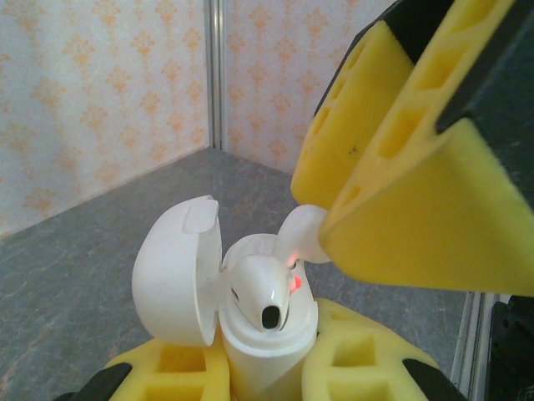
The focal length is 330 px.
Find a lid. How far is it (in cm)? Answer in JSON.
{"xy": [175, 284], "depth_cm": 5.8}
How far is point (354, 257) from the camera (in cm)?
6.9
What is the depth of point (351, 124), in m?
0.106
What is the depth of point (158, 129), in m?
0.806
